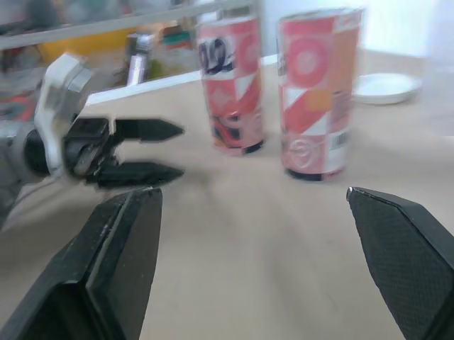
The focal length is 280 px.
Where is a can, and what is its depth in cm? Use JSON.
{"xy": [317, 40], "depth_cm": 20.5}
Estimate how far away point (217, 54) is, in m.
0.278
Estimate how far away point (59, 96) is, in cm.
21.8
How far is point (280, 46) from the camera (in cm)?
23.0
